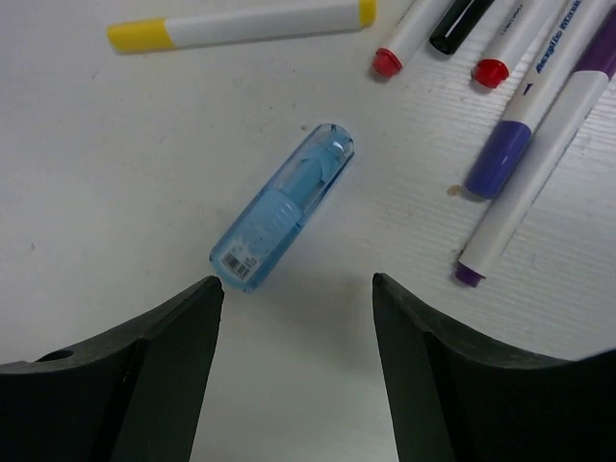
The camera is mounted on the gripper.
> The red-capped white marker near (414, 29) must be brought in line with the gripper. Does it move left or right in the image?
left
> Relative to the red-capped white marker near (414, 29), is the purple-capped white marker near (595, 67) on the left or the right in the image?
right
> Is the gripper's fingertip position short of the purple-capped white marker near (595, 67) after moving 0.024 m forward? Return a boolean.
True
